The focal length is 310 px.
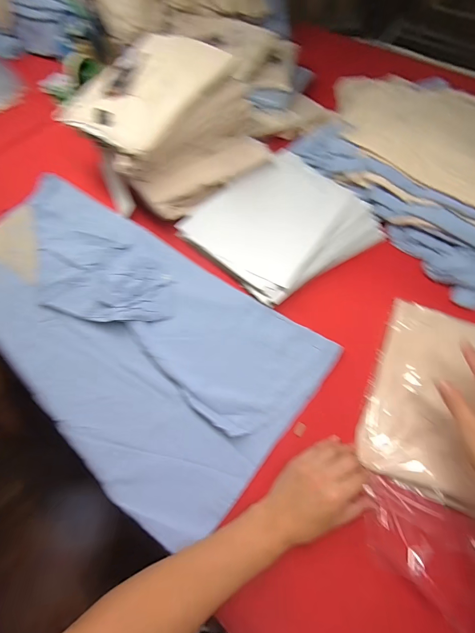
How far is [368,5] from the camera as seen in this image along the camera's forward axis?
45.79 inches

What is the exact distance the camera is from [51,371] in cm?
47.3

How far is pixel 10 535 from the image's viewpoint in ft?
3.54

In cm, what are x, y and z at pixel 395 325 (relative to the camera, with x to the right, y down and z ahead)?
(24.6, 1.4, 48.0)

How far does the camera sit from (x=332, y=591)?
0.36 metres

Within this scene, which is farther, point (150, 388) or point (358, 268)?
point (358, 268)

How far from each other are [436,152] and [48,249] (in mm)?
693

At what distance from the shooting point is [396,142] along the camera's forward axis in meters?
0.54

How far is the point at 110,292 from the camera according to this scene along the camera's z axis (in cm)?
50.8

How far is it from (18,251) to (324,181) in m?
0.58

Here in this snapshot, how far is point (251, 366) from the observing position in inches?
18.04

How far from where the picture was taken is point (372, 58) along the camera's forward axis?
91.9cm

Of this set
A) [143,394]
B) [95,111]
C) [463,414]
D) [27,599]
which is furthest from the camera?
[27,599]

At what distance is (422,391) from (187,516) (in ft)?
1.12

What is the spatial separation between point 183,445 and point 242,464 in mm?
84

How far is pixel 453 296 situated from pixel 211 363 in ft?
1.32

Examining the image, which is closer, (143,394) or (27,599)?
(143,394)

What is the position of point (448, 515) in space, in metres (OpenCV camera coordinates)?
(0.242, 0.229, 0.352)

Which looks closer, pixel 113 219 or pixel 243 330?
pixel 243 330

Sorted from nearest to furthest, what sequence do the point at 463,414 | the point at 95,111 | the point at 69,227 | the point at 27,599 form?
the point at 463,414
the point at 95,111
the point at 69,227
the point at 27,599

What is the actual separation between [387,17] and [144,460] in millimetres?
1680

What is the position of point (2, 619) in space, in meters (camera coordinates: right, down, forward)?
(-0.700, 0.901, 0.915)

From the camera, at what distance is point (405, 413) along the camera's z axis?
1.337 ft
